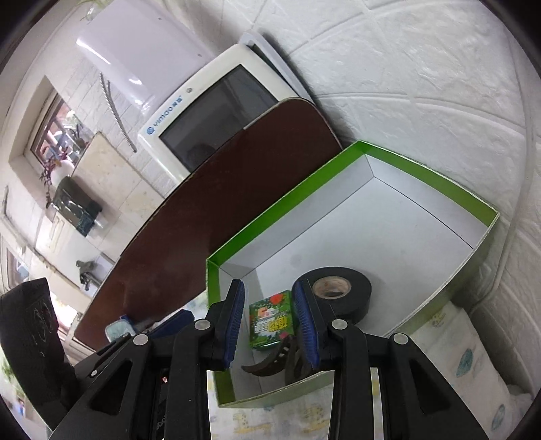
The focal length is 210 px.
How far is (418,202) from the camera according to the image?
0.20m

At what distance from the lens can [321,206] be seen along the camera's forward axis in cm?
28.0

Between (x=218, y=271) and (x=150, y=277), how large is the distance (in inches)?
4.84

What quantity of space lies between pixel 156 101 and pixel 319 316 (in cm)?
34.6

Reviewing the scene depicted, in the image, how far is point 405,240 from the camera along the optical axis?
0.627 feet

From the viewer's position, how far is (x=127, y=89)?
21.8 centimetres

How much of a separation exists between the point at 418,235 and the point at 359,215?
0.09 meters

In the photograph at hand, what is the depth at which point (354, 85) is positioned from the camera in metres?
0.16

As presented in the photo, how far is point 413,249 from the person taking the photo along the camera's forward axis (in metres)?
0.18

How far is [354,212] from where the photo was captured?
261 mm

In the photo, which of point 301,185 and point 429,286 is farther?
point 301,185

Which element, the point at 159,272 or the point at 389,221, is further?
the point at 159,272

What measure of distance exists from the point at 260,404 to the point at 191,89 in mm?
374

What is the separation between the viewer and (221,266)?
294mm

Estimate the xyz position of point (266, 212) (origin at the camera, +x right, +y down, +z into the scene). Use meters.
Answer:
(-0.003, -0.025, 0.266)

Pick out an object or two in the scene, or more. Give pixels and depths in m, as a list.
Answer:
- green box (429, 176): 0.147 m
- little green packet (270, 321): 0.211 m
- black tape roll (341, 294): 0.170 m

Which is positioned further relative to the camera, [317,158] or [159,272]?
[159,272]

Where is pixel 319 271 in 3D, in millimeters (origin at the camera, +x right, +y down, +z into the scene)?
(50, 40, 204)
